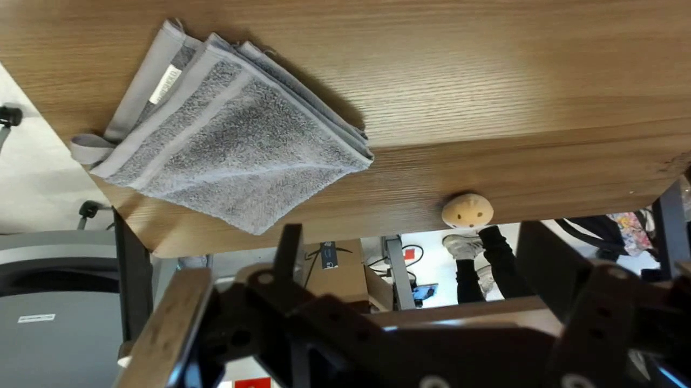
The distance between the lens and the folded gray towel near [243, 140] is 31cm.
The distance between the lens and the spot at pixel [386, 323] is 37cm.
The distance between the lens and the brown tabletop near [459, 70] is 30cm.
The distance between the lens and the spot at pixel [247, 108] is 29cm.
